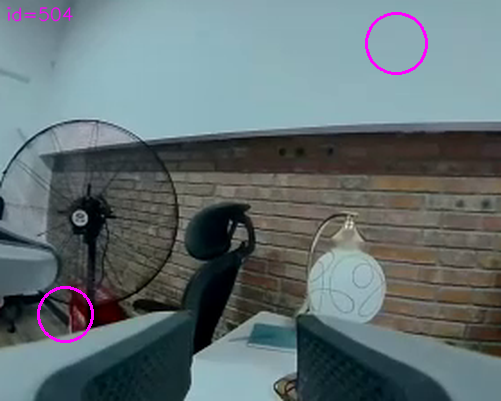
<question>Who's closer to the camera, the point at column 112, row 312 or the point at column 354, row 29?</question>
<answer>the point at column 354, row 29</answer>
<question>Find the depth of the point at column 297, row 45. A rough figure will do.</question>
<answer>roughly 909 mm</answer>
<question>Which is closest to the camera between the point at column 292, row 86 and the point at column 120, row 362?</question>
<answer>the point at column 120, row 362</answer>
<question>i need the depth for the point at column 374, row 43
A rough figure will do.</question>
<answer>roughly 771 mm</answer>
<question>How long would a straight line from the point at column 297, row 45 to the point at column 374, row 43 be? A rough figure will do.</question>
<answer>roughly 281 mm</answer>
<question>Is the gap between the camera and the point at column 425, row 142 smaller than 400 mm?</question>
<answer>no</answer>
